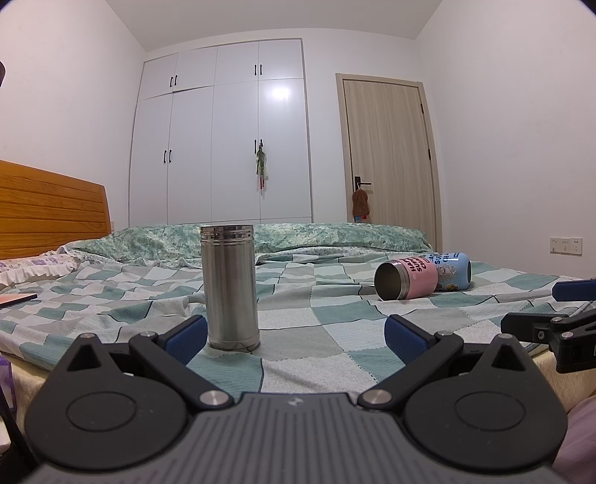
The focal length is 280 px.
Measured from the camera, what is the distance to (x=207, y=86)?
7.487 feet

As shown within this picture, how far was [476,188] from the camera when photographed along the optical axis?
185.9cm

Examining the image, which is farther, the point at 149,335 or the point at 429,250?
the point at 429,250

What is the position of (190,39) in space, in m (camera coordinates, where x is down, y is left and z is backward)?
(-2.251, 1.149, -2.214)

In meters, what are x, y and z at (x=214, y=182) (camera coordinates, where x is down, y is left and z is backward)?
(-0.582, 0.729, -2.351)

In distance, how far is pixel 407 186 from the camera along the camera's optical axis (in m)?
2.399

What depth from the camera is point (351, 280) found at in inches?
28.70

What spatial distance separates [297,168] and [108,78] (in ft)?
6.484

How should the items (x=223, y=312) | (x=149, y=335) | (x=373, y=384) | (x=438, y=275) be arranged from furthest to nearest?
(x=438, y=275) > (x=223, y=312) > (x=373, y=384) > (x=149, y=335)

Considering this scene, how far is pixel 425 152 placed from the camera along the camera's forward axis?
238.3 centimetres

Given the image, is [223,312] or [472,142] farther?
[472,142]

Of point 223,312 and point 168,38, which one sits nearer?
point 223,312

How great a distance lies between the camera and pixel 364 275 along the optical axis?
31.90 inches

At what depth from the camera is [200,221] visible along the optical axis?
237.1 cm

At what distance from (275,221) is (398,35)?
2522mm

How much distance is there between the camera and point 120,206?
2.204 m

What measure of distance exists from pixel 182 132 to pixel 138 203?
2.616 ft

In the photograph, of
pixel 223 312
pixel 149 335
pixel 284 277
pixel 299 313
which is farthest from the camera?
pixel 284 277

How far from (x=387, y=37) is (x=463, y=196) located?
1.936 m

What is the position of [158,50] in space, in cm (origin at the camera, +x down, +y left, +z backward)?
(-219.2, 154.0, -221.5)

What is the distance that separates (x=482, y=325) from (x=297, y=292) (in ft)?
1.186

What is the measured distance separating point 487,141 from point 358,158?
1159 mm

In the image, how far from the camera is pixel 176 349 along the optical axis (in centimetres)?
10.2
